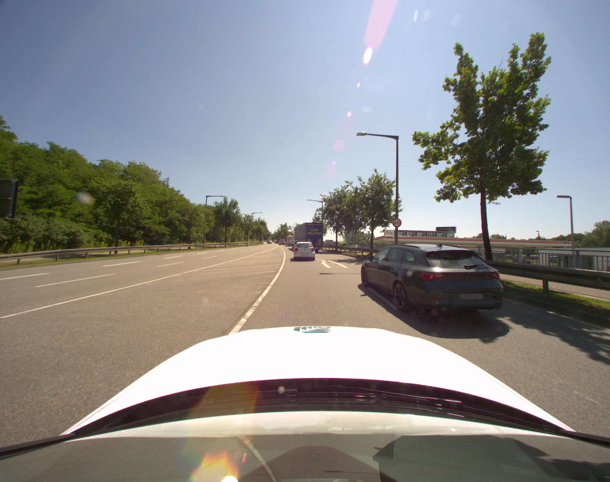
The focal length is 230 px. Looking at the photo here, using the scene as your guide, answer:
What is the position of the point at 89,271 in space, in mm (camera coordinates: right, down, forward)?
(-11260, 1613, 11706)

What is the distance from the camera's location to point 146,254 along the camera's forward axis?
22.7 m

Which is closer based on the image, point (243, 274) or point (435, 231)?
point (243, 274)

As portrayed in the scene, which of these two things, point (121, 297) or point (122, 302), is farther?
point (121, 297)

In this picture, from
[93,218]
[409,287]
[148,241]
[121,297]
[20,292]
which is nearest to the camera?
[409,287]

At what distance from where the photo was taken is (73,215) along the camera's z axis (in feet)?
89.3

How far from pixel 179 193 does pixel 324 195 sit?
25.0m

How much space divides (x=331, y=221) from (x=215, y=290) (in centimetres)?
2869

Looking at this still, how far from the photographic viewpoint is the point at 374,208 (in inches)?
736

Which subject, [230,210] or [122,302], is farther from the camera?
[230,210]

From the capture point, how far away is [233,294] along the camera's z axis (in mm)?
6597

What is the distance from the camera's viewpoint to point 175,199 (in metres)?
37.1

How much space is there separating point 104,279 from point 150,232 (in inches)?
1070

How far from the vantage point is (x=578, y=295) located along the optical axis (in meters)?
5.88

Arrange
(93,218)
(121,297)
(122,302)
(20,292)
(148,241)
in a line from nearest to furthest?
(122,302) < (121,297) < (20,292) < (93,218) < (148,241)

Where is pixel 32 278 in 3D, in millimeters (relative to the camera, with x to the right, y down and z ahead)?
(-11619, 1603, 9583)

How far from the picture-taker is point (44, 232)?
1933 cm

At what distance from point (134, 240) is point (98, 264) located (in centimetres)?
1786

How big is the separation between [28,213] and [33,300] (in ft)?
74.5

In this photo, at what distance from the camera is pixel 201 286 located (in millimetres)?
7686

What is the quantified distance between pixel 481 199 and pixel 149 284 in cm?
1219

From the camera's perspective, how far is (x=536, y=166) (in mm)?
7750

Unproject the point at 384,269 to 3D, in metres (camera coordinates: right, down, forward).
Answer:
(1.93, 0.76, 5.85)
